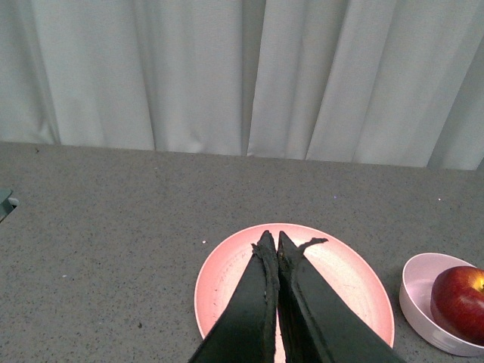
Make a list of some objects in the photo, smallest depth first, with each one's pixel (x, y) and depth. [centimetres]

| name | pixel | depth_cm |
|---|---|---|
| red apple | [457, 302] | 32.2 |
| pink plate | [349, 274] | 39.7 |
| pink bowl | [420, 273] | 40.1 |
| gray curtain | [378, 82] | 55.9 |

